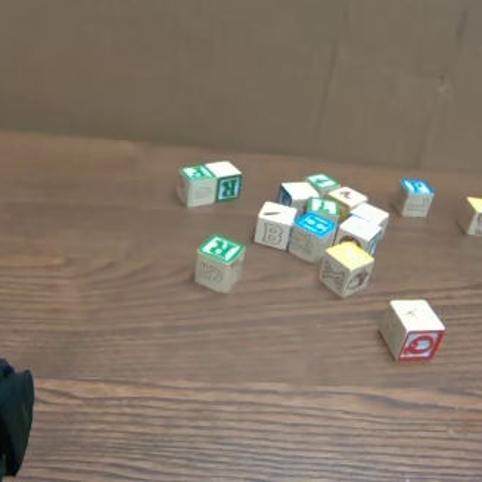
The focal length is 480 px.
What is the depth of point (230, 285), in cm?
37.9
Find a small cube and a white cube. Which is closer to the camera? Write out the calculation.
Small cube: at (345, 269), depth ≈ 38.0 cm
White cube: at (479, 215), depth ≈ 49.8 cm
Depths: 38.0 < 49.8
Closer: small cube
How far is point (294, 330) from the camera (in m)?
0.35
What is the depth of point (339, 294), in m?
0.39
